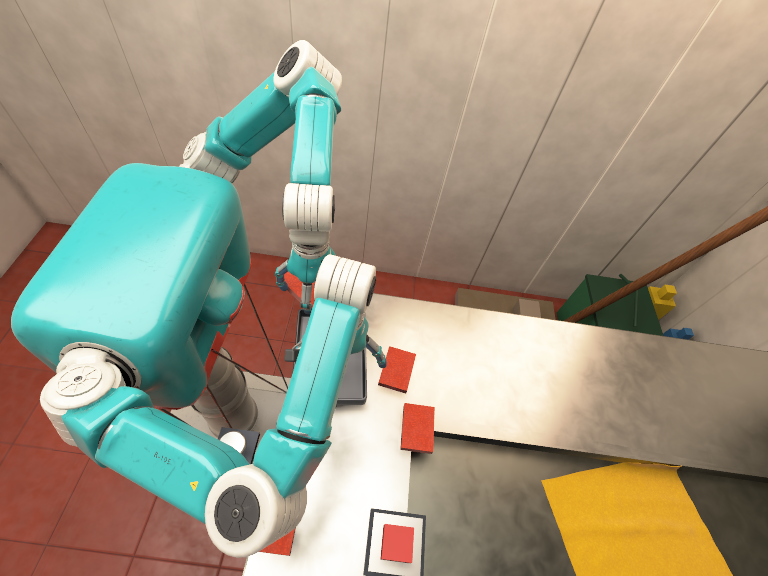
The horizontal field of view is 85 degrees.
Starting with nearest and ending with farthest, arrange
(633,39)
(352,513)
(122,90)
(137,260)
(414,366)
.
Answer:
1. (137,260)
2. (352,513)
3. (414,366)
4. (633,39)
5. (122,90)

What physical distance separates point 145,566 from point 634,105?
2.290 m

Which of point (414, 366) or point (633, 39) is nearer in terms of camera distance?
point (414, 366)

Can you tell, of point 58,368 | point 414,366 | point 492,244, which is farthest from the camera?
point 492,244

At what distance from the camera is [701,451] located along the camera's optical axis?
98.6 centimetres

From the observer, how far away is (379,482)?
87.2cm

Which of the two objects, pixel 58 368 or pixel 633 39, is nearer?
pixel 58 368

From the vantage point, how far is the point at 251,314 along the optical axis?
6.708 feet

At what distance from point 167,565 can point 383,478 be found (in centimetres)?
109.2

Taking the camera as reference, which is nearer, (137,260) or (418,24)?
(137,260)

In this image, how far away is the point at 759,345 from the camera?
5.244 ft

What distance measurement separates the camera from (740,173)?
157.0 centimetres

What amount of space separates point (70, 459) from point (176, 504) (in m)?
1.508

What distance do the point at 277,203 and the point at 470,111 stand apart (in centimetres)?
95.9

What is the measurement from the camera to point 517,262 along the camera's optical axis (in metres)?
2.106

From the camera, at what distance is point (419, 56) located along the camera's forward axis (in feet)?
4.431

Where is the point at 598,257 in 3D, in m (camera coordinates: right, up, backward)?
(1.036, 0.147, -2.015)

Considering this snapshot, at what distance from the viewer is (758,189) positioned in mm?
1617

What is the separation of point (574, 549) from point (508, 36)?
1377 millimetres

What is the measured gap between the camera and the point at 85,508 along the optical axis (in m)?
1.514

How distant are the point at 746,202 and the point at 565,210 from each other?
0.681m

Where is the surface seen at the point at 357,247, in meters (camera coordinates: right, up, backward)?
(-0.136, 0.208, -2.142)

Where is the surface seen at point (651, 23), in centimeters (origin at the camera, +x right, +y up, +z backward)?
(77.5, 76.6, -120.9)
